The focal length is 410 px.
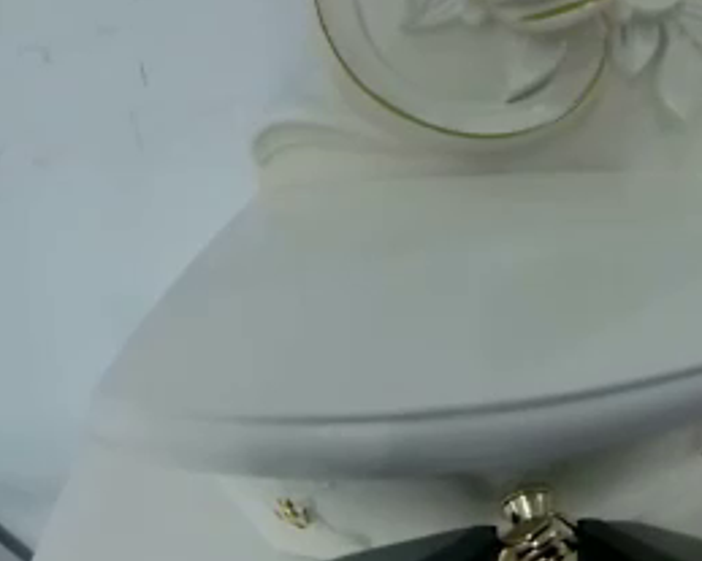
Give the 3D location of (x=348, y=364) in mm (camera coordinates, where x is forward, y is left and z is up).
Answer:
(82, 1, -16)

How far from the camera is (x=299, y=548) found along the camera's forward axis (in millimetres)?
132

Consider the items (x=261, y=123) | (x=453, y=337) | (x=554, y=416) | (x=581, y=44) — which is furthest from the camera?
(x=261, y=123)

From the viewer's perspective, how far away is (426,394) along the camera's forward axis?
0.071 metres

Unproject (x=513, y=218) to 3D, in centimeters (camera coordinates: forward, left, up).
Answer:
(13.2, -5.3, 2.3)

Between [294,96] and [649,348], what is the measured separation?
0.165 metres

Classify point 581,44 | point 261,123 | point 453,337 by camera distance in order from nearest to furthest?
point 453,337 → point 581,44 → point 261,123

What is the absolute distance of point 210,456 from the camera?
0.251 feet

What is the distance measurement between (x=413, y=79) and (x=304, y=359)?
0.398ft

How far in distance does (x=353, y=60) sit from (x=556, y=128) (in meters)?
0.087

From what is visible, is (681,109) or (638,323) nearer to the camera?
(638,323)

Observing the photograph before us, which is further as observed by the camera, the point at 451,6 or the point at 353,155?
the point at 353,155

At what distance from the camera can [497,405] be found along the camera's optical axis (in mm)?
64

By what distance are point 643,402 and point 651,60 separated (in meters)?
0.164

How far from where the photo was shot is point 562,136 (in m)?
0.157

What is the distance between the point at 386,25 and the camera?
14.9 centimetres

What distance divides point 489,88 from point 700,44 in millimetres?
103

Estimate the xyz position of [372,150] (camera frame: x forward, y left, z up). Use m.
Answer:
(0.172, -0.007, 0.054)

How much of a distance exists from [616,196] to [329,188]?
0.120 meters

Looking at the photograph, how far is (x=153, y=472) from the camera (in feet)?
0.643

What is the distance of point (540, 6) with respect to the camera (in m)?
0.131

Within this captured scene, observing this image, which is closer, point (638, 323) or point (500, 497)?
point (638, 323)

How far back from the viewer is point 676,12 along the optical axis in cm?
12.6
